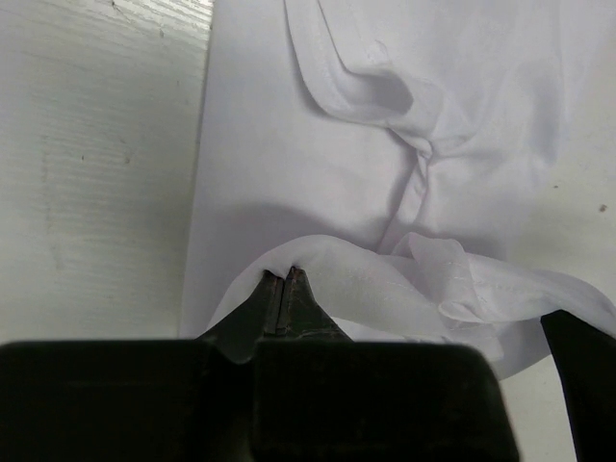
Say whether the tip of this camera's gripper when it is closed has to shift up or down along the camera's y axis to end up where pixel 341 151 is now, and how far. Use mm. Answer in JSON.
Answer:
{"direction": "up", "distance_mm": 59}

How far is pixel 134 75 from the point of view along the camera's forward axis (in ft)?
0.505

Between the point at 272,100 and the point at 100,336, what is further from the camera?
the point at 100,336

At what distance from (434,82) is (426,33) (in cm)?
2.3

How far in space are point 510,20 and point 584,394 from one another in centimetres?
18.0

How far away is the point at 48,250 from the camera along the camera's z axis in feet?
0.575

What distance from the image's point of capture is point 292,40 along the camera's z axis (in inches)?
6.49

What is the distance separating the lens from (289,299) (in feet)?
0.349

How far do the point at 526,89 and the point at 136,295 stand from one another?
0.237 metres

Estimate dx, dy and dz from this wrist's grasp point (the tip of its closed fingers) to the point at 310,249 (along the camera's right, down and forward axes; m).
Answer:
(0.009, -0.011, 0.000)

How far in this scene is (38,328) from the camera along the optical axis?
19.0 cm

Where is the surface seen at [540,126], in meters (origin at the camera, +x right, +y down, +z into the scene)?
(0.138, -0.062, 0.215)

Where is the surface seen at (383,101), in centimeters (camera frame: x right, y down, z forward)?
(4.0, -6.4, 18.2)

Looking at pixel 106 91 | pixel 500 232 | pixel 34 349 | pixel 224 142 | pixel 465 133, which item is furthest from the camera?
pixel 500 232

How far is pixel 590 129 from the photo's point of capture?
0.765 feet

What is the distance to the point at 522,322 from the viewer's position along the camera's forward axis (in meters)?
0.189

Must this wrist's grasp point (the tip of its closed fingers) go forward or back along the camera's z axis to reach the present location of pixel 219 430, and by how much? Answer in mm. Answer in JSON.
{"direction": "back", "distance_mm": 100}

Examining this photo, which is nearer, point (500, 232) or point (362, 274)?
point (362, 274)

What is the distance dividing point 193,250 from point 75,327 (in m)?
0.075

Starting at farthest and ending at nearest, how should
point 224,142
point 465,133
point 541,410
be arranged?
point 541,410 > point 465,133 > point 224,142

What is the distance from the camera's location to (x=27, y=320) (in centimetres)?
18.7

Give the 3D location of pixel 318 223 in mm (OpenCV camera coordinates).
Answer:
(10, -6, 209)

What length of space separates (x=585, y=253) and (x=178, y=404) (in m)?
0.339

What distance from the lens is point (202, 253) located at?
19.7 cm

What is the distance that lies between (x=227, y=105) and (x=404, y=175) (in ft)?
0.338

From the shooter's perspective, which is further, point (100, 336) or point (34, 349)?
point (100, 336)

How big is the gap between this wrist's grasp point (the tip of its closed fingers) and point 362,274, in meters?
0.034
